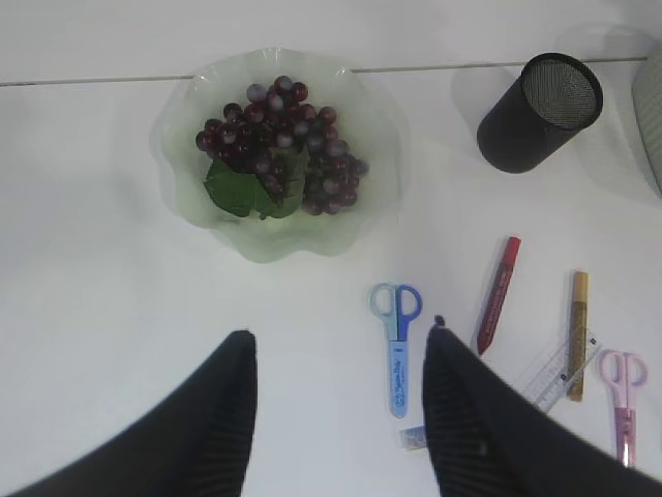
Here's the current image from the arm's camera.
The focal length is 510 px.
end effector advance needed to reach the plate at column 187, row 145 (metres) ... 0.365
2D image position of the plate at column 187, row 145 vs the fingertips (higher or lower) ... higher
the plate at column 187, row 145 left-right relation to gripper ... left
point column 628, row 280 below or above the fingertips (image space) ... above
